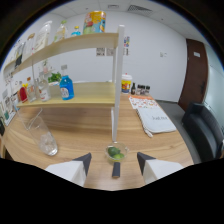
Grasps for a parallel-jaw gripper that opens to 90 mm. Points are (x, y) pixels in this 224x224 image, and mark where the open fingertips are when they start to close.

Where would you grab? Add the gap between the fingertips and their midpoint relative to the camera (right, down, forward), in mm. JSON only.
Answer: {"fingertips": [[100, 154], [129, 162]], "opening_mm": 88, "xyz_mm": [7, 135, 229]}

